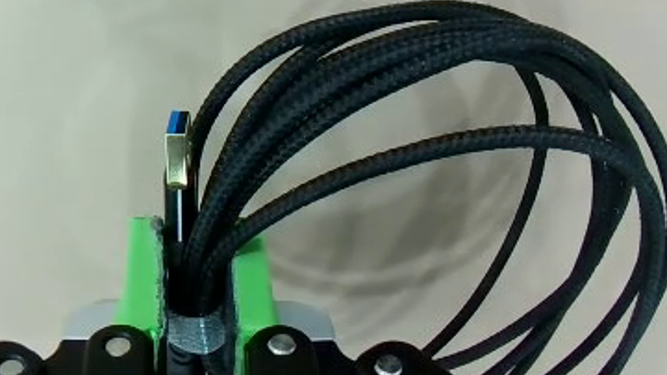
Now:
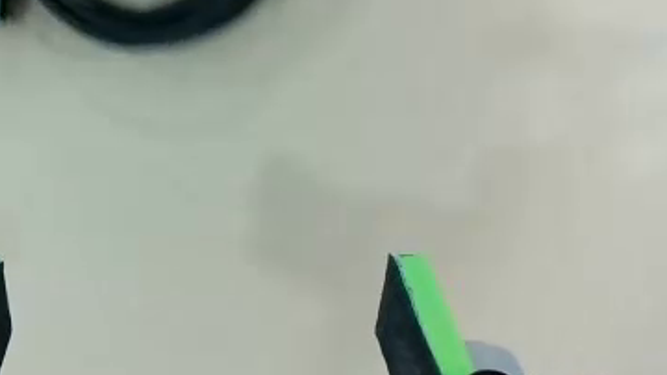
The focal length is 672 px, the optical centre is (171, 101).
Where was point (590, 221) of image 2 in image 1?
out of view
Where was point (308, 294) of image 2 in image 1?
out of view
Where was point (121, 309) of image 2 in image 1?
out of view
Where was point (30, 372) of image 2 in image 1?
out of view
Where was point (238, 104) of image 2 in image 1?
out of view
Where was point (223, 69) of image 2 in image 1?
out of view
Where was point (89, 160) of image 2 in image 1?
out of view
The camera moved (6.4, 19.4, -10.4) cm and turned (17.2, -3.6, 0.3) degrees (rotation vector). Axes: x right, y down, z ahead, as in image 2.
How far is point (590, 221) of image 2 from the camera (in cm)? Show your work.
In image 1: out of view, so can't triangulate
Depth by eye ≈ 25.4 cm
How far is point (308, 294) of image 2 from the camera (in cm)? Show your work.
In image 1: out of view, so can't triangulate
Depth by eye ≈ 26.7 cm
